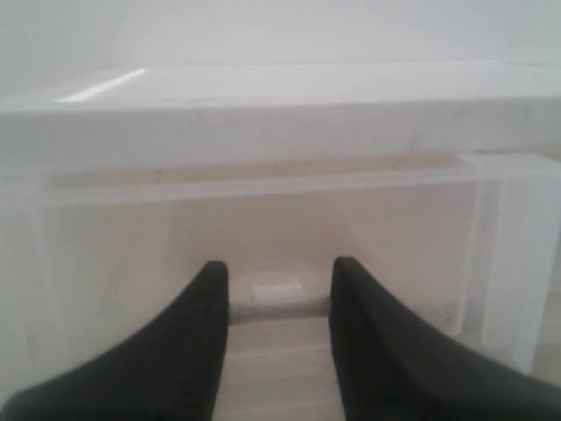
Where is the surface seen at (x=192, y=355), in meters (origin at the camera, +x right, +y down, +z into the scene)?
(-0.017, 0.032, 0.084)

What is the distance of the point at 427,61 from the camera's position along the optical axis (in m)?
0.382

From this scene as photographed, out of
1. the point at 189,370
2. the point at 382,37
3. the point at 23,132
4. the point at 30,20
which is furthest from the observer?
the point at 382,37

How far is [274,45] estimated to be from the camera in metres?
0.356

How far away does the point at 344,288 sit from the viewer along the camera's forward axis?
0.104 metres

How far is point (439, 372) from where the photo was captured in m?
0.064

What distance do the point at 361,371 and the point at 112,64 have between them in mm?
322

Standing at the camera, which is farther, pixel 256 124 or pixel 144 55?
pixel 144 55

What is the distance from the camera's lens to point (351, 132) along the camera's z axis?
0.442 feet

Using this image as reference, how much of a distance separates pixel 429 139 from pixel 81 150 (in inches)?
4.18

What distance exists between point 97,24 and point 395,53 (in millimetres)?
243

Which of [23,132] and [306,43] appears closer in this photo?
[23,132]

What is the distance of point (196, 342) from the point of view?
8.8cm

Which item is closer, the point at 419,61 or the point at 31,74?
the point at 31,74

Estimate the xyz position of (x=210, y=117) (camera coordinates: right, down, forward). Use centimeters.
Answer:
(-2.0, -2.1, 12.5)

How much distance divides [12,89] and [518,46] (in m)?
0.426

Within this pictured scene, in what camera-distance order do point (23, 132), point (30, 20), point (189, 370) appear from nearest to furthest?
point (189, 370) < point (23, 132) < point (30, 20)

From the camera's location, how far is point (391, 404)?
0.233 feet

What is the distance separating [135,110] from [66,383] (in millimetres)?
80

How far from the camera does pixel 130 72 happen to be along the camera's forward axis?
33.0 centimetres

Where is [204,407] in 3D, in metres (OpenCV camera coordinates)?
(-0.017, 0.051, 0.102)

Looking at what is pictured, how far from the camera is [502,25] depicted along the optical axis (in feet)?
1.252
